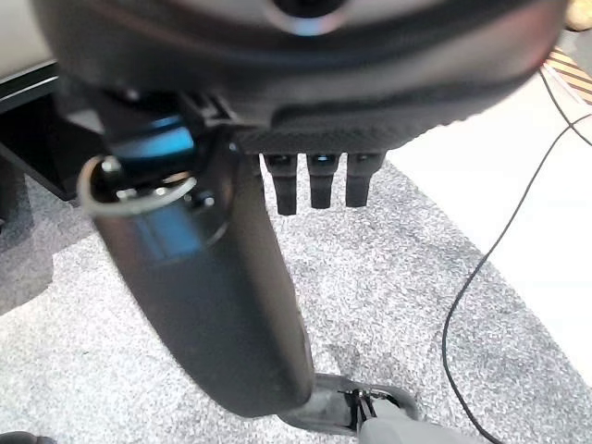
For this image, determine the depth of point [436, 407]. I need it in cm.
The camera is 36.6 cm from point [436, 407].
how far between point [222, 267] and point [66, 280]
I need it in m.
~0.513 m
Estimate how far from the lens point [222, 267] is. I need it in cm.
Around 6.5 cm.
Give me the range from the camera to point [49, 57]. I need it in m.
It's about 0.362 m away.
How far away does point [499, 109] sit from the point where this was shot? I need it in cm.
That's 59.8 cm.
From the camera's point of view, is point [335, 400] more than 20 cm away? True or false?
True
